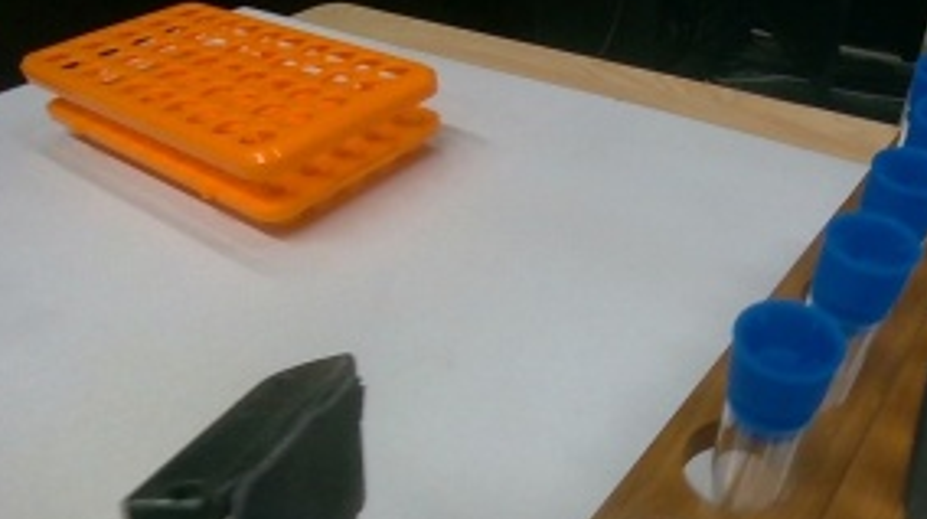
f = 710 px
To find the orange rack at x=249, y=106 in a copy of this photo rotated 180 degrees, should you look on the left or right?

right

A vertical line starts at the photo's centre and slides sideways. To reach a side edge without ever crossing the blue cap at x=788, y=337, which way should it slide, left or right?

left

